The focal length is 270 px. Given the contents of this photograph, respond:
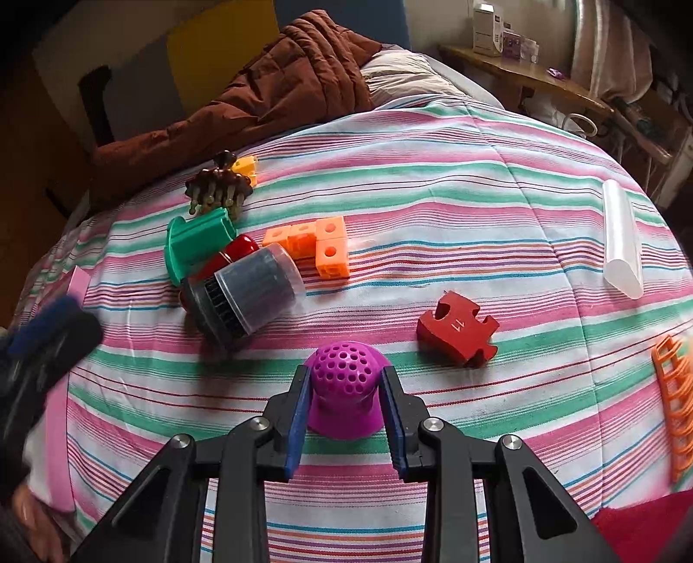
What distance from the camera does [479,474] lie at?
0.207ft

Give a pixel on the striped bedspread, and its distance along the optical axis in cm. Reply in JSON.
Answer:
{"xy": [433, 208], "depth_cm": 19.8}

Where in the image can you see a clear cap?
(247, 294)

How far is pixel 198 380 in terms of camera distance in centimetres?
15.7

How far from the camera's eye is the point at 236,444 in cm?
6.5

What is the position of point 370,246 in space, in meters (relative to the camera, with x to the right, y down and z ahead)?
(0.019, -0.040, 0.190)

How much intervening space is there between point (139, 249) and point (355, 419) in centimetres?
29.4

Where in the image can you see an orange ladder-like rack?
[675, 402]

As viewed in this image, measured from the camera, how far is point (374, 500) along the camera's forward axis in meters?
0.111

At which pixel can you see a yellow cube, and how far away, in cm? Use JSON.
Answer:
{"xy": [244, 166], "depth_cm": 22.8}

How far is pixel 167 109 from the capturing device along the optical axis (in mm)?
576

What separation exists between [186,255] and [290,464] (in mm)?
191

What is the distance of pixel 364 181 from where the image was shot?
226 millimetres

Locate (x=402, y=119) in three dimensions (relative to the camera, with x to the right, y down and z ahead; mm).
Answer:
(72, -229, 272)

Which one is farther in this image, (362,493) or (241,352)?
(241,352)

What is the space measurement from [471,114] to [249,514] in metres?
0.429

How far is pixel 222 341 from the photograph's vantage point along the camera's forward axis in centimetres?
13.3

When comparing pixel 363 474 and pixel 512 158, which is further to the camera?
pixel 512 158

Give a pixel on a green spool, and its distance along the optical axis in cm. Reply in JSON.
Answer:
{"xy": [195, 244], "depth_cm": 19.0}

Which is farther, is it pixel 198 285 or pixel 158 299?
pixel 158 299

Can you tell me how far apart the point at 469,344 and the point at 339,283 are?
0.302ft

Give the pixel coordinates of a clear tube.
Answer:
(621, 241)

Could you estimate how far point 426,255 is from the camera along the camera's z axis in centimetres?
18.0
